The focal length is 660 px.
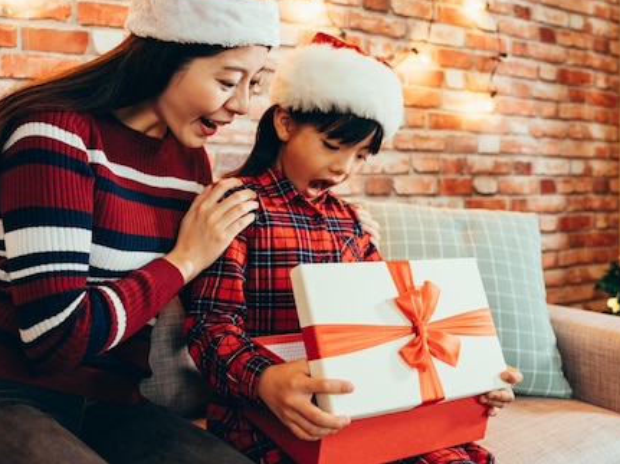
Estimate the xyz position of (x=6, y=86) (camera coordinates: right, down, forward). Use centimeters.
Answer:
(-80, -38, 167)

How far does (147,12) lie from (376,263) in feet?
1.85

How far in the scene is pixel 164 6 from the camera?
1.07 m

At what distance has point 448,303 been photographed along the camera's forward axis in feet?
3.63

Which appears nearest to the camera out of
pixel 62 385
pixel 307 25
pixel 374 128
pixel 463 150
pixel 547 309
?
pixel 62 385

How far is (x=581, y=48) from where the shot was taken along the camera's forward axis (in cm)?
314

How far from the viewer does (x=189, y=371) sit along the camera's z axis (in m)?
1.45

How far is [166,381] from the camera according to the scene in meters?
1.41

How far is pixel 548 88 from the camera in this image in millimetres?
3002

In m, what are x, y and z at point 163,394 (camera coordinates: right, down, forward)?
(-0.32, 0.35, 1.41)

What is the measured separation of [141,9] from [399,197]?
5.17 ft

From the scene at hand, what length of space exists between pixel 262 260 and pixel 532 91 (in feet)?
6.99

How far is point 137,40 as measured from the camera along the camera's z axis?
1.11 meters

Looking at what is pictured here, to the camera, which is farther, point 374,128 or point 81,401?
point 374,128

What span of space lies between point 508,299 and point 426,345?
0.77 m

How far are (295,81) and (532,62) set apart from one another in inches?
78.1

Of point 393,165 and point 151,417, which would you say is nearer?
point 151,417

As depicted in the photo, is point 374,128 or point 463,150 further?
point 463,150

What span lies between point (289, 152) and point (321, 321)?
44 cm

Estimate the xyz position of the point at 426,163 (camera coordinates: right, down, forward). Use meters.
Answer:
(0.45, -0.27, 2.59)

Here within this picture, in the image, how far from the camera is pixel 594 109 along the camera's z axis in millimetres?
3224

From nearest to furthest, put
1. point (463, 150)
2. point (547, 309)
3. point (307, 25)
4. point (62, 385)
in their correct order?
point (62, 385)
point (547, 309)
point (307, 25)
point (463, 150)

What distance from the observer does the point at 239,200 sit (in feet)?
3.87
